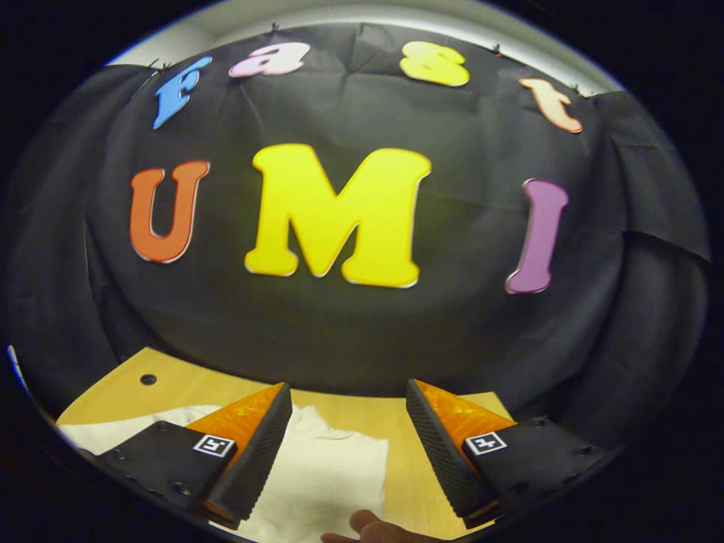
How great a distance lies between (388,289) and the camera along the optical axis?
46.8 cm

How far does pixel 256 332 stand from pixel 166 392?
343 mm

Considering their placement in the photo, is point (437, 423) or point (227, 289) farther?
point (227, 289)

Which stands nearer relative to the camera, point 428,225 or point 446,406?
point 446,406

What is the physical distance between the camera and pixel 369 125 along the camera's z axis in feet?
1.34

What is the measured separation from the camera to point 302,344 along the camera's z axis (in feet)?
1.66

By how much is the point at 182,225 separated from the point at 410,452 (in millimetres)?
775

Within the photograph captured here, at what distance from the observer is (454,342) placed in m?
0.50

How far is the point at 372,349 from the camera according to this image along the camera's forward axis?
505 mm

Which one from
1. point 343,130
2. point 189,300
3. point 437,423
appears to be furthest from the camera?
point 189,300

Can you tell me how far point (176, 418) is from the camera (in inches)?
12.29

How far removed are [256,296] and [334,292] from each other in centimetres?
17.1

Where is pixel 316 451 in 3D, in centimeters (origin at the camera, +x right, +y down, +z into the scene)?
(-8.4, 39.9, 33.9)

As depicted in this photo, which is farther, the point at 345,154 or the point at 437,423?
the point at 345,154

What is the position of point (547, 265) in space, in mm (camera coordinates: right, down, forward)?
(445, -19, 451)

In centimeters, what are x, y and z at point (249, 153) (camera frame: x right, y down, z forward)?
(-23.7, -29.1, 41.8)

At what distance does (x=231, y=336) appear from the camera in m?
0.50

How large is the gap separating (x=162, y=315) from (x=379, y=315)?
23.14 inches

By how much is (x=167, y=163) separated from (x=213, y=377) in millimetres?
676

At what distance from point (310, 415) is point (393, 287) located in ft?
1.23

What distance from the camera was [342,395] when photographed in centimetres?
55.4

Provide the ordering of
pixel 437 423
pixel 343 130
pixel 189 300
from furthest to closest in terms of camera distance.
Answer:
pixel 189 300, pixel 343 130, pixel 437 423

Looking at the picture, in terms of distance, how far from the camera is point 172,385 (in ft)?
1.38
